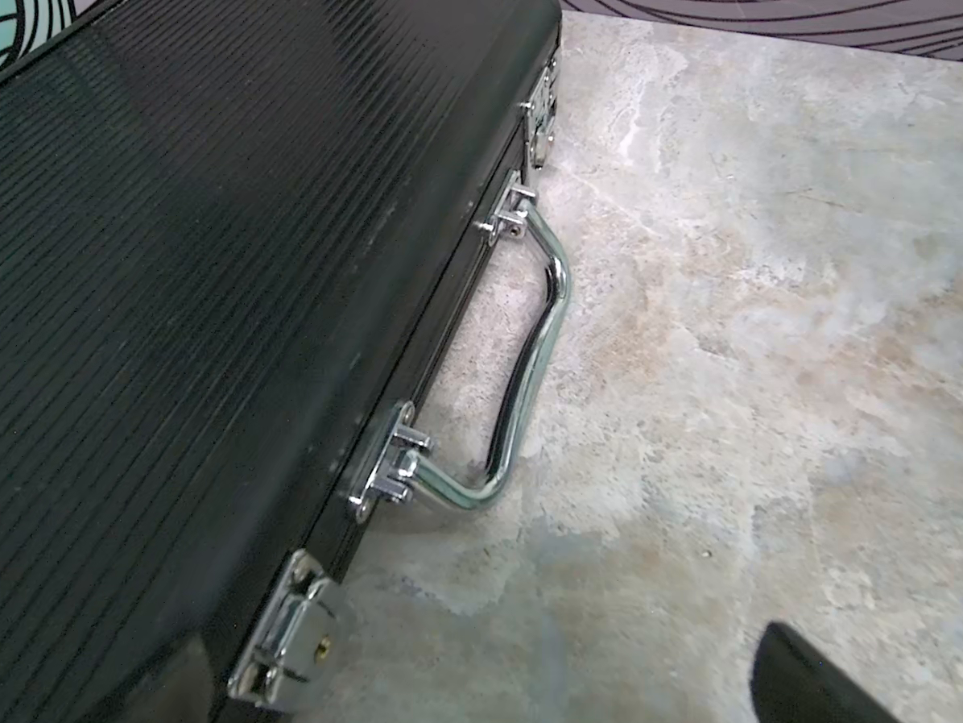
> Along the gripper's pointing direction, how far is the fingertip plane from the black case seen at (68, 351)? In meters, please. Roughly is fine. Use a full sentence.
Ignoring sideways offset, the black case seen at (68, 351) is ahead of the fingertips along the gripper's axis by 0.06 meters.
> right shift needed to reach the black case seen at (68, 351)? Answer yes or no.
no
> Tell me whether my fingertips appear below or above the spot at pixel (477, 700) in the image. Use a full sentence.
The fingertips appear above the spot at pixel (477, 700) in the image.
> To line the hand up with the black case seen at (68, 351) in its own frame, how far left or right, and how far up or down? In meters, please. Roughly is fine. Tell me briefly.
Shift 0.11 meters to the left and 0.02 meters up.
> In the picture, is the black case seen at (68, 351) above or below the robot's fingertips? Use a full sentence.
The black case seen at (68, 351) appears above the robot's fingertips in the picture.
